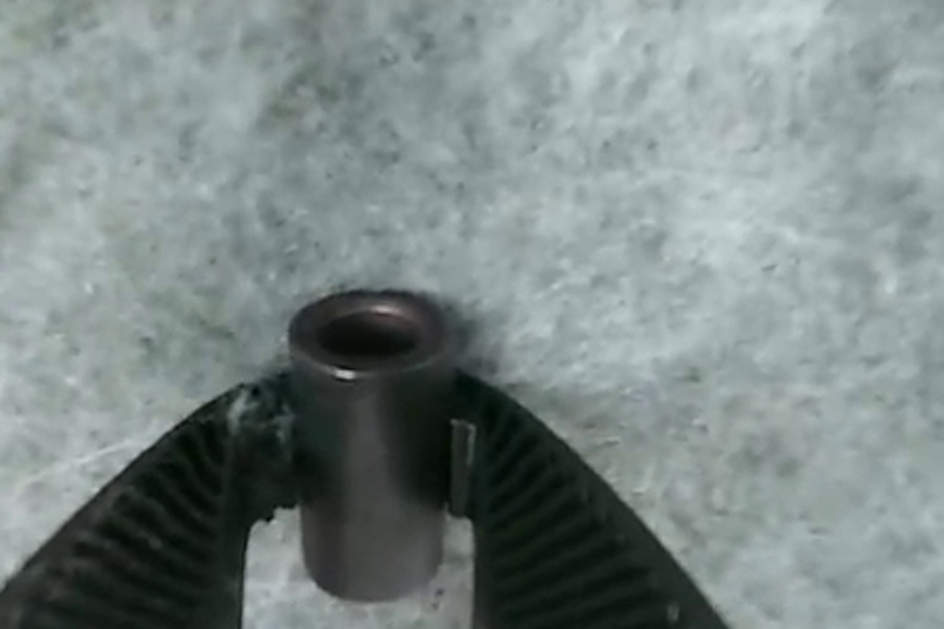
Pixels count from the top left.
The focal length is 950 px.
Set the gripper width for the dark sleeve: how wide is it, in centimetres?
1.6
Longest side of the dark sleeve — how long, in centimetres?
3.9
